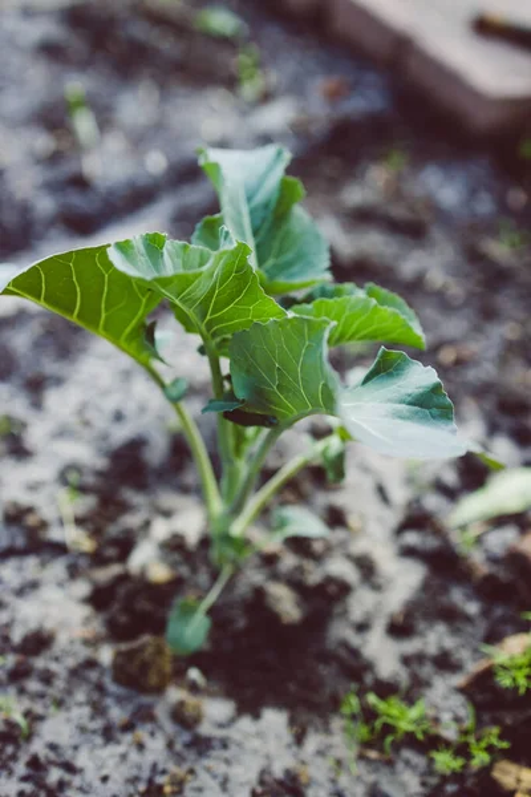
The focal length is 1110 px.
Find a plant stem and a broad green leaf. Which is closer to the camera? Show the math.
Plant stem: at (222, 423), depth: about 46.7 cm
Broad green leaf: at (199, 283), depth: about 39.4 cm
Depths: 39.4 < 46.7
Answer: broad green leaf
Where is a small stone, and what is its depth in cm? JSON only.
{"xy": [144, 664], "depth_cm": 48.9}
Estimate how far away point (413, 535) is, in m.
0.57
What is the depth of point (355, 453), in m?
0.61
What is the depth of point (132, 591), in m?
0.52
